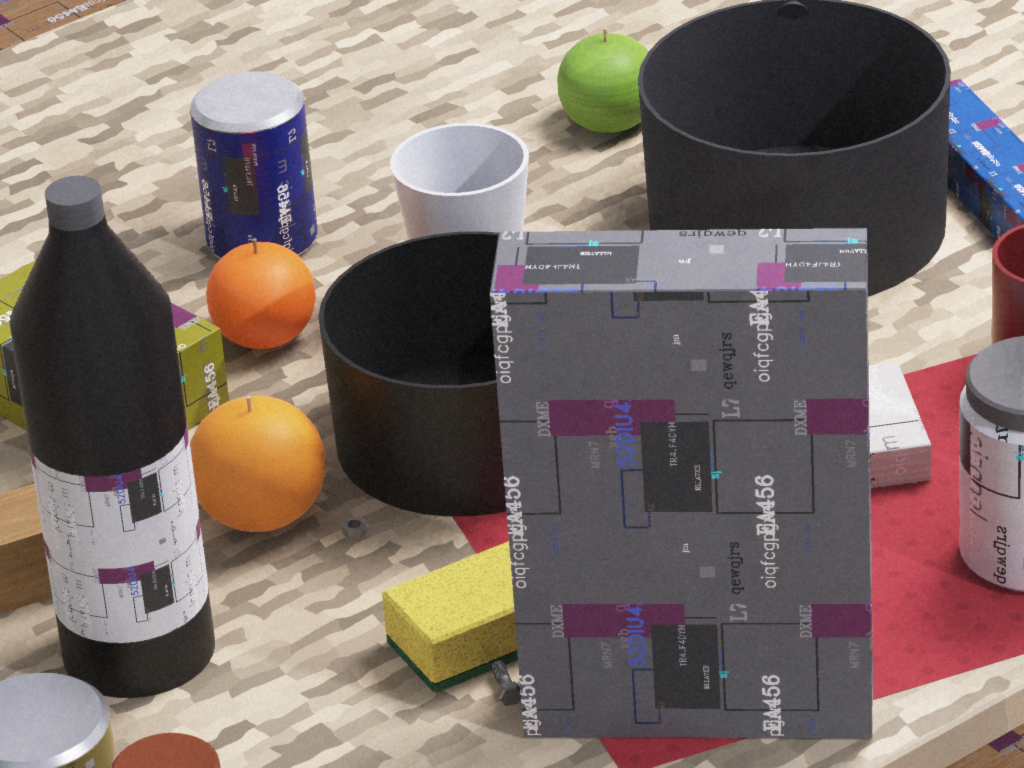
[request] From the camera, how far is the bottle at (111, 456)?
[reply] 2.20m
[request] How far is the surface at (771, 510) away from the pot at (801, 106)?
[reply] 0.63m
[request] What's the distance from my viewpoint to the nut at (354, 528)?
[reply] 2.40m
[request] Looking at this photo, what's the depth of the pot at (801, 106)?
[reply] 2.72m
